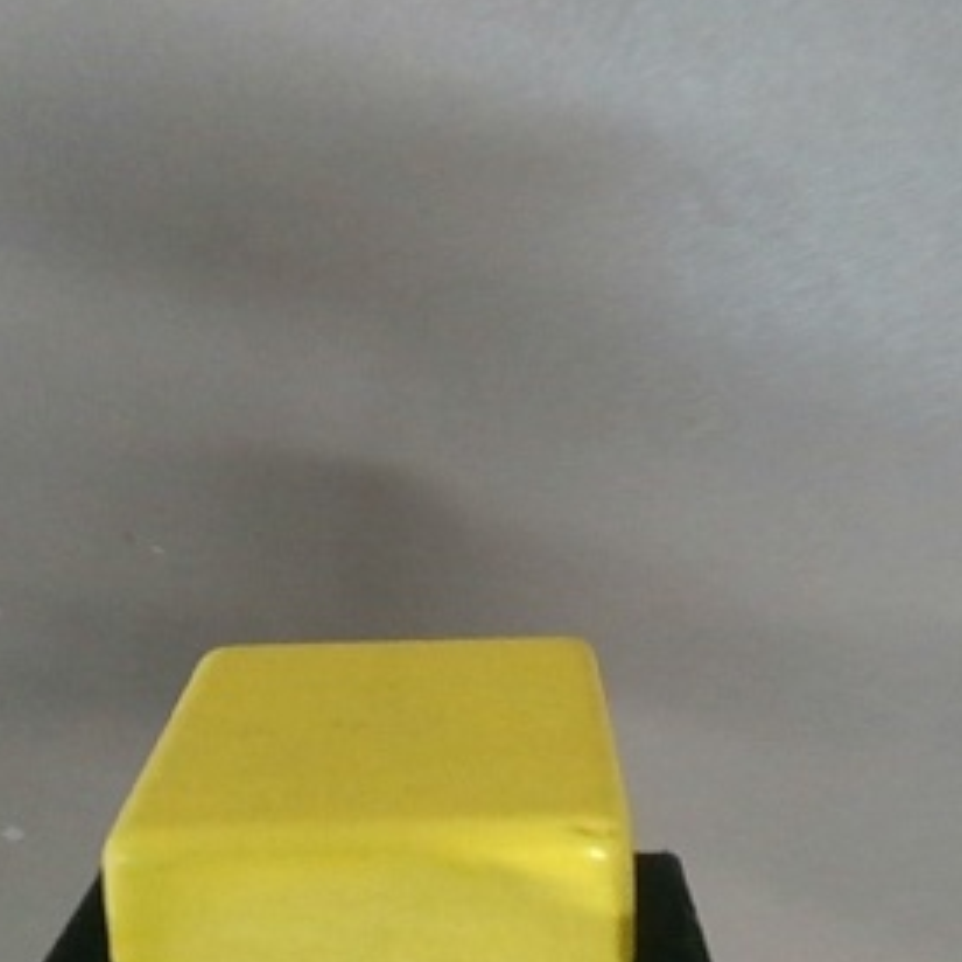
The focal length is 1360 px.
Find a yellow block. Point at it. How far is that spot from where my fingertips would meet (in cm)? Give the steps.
Where the fingertips would meet: pixel (392, 918), depth ≈ 16.4 cm
Yellow block: pixel (369, 848), depth ≈ 13.1 cm
Ahead = object depth - fingertip depth = 13.1 - 16.4 = -3.3 cm
Right of the fingertips ≈ 0.0 cm
Down from the fingertips ≈ -1.9 cm
Total distance = √(ahead² + right² + down²) = √((-3.3)² + 0.0² + (-1.9)²) = 3.8 cm
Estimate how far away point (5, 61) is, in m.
0.246
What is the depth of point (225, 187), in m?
0.249
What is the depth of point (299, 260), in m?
0.251
